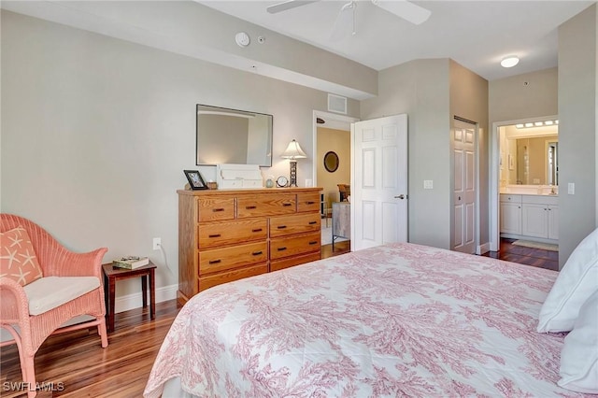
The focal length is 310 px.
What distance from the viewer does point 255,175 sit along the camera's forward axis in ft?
11.5

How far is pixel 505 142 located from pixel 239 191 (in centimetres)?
575

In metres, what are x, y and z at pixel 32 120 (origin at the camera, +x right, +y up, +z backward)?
(-2.01, 0.59, -2.36)

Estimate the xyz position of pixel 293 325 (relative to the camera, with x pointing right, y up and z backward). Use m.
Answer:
(-0.02, -0.44, -1.10)

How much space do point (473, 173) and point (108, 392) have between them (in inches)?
193

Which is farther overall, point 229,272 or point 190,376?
point 229,272

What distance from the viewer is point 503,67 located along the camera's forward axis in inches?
171

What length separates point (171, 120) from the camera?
9.91ft

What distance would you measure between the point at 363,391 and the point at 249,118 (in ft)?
10.5

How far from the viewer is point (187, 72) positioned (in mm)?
3092

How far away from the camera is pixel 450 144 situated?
13.3 ft

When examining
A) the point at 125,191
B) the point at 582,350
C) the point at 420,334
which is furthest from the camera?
the point at 125,191

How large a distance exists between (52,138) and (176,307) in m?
1.73

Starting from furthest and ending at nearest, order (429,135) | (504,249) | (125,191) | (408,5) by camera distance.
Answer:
(504,249) → (429,135) → (125,191) → (408,5)

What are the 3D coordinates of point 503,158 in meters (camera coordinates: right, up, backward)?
(4.02, 0.80, -6.18)

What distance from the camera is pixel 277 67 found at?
333 cm

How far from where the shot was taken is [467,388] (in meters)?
0.78

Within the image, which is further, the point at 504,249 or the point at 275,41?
the point at 504,249

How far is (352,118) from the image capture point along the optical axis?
470 cm

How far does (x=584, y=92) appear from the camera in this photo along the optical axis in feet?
9.41

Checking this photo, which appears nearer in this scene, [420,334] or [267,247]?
[420,334]

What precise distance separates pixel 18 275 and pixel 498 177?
19.0 feet

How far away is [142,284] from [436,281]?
245cm
